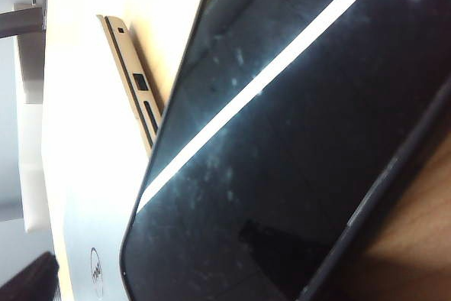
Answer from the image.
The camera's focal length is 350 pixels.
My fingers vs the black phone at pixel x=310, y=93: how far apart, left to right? Right: 3.3 centimeters.
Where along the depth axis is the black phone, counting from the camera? About 8.4 centimeters.
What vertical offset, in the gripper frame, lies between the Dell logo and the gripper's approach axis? Down: 13.9 centimeters.
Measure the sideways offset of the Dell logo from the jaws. Left: 7.9 centimeters.
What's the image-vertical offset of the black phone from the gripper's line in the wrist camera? Up: 4.6 centimeters.
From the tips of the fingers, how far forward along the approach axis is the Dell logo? About 10.3 centimeters.
